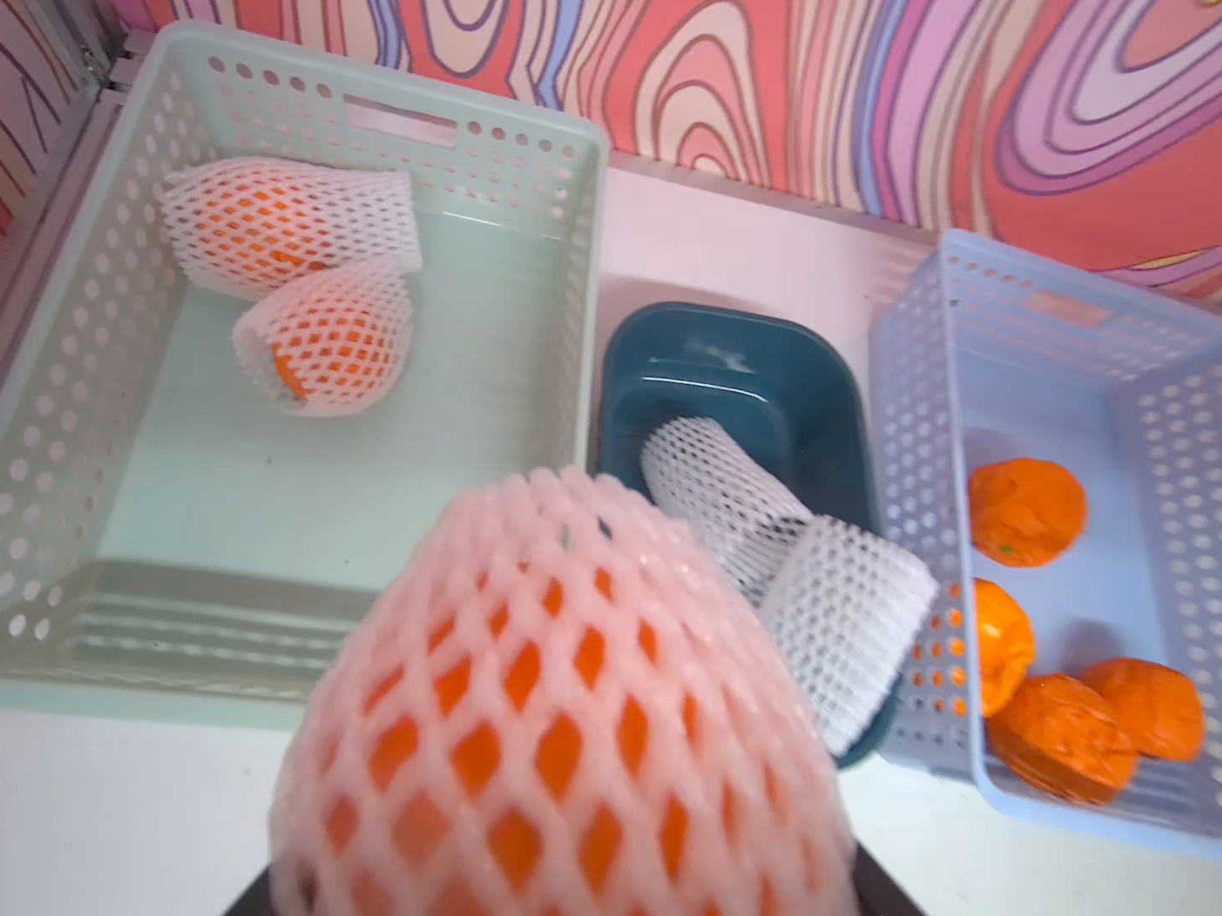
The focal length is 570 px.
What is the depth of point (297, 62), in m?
0.323
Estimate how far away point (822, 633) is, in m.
0.282
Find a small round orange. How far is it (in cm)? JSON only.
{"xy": [1007, 645], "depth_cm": 33.0}
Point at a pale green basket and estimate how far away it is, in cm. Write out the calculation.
Location: (179, 536)
Opposite edges: (166, 717), (441, 84)
Apparent size = sqrt((441 - 166)**2 + (717 - 84)**2) = 690 px
Actual size ~ 33.9 cm
Depth = focal length * actual size / apparent size = 570 * 33.9 / 690 = 28.0 cm
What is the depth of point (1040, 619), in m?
0.401
